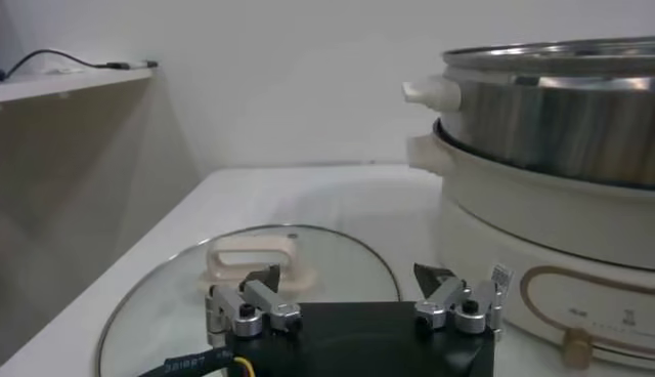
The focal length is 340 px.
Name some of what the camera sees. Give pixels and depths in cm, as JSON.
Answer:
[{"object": "steamer", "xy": [553, 113], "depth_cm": 20.9}]

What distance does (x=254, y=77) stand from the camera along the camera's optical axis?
0.649 meters

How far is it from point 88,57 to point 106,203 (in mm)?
326

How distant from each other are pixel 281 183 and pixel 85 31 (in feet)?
1.555

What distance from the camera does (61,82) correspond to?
0.454 meters

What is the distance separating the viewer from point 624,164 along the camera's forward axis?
0.195m

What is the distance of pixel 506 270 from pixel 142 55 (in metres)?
0.707

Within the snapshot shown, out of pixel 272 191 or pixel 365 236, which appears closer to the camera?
pixel 365 236

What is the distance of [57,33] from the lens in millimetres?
643

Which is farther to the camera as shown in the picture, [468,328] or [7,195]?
[7,195]

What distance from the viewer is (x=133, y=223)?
32.22 inches

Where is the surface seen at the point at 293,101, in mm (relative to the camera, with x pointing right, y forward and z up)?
(-68, 663, 181)

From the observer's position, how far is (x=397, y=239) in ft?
1.436

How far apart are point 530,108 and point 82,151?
0.858m

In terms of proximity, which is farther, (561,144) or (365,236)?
(365,236)

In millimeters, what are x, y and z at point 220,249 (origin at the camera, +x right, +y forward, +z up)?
(-102, 322, -53)

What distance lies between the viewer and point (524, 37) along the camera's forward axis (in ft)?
1.895

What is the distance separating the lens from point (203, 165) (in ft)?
2.420
